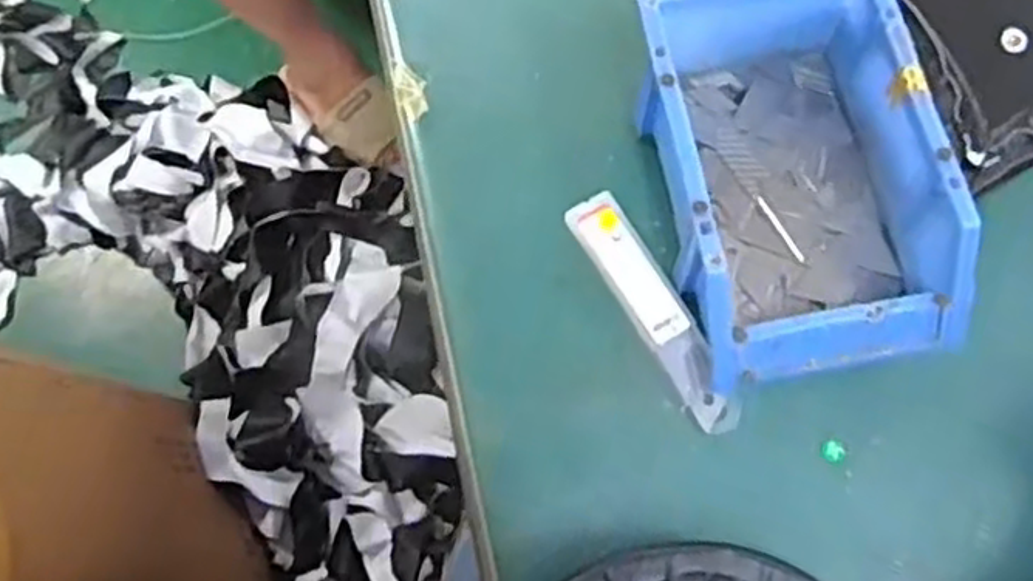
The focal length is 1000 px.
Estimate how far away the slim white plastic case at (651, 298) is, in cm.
47.9
